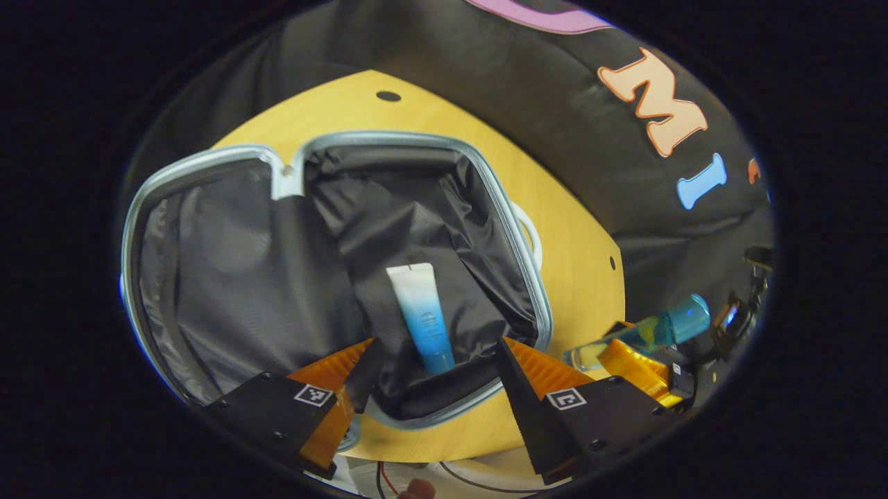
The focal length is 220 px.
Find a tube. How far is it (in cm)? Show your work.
Pixel: (411, 278)
Edges: (406, 322), (442, 314)
Span in pixels = √((442 - 406)² + (322 - 314)²) = 37 px
Physical span ≈ 3.6 cm
Depth = focal length · physical span / span in pixels = 220 · 3.6 / 37 = 21.4 cm
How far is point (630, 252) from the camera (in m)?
0.578
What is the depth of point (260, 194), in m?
0.131
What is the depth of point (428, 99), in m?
0.396
